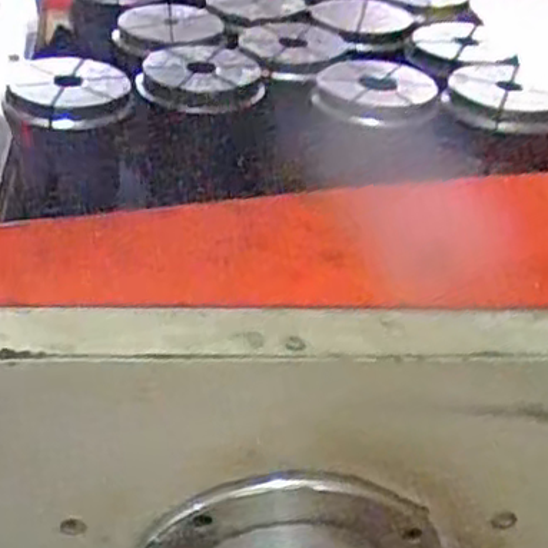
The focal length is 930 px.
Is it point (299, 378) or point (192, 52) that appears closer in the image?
point (299, 378)

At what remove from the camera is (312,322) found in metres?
0.501

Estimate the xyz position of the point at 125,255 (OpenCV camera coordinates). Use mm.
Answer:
(-79, -10, 490)

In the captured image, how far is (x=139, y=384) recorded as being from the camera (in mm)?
488

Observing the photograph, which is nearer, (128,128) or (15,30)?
(128,128)

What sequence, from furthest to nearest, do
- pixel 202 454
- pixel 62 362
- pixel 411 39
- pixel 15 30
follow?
pixel 15 30 → pixel 411 39 → pixel 202 454 → pixel 62 362

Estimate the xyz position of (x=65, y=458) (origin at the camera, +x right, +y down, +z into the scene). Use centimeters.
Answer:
(-11.7, 10.3, 51.8)

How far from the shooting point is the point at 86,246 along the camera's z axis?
1.583 ft

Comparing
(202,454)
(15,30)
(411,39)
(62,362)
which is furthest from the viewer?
(15,30)

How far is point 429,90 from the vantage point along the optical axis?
1.730 ft

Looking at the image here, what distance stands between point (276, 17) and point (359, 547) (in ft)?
1.116

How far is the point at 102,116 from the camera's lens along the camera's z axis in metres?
0.488

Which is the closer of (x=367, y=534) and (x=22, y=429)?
(x=22, y=429)

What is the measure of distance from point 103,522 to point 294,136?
0.251 meters

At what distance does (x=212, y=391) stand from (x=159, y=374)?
31mm

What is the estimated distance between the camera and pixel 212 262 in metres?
0.500

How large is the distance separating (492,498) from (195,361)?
209mm

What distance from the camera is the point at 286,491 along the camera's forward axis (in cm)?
53.8

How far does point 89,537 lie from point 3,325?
0.479 ft

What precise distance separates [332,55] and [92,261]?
0.204 meters

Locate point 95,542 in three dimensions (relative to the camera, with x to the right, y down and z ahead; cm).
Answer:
(-10.7, 16.0, 55.5)

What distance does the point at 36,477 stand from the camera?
52.3 centimetres

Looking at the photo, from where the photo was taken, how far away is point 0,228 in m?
0.469
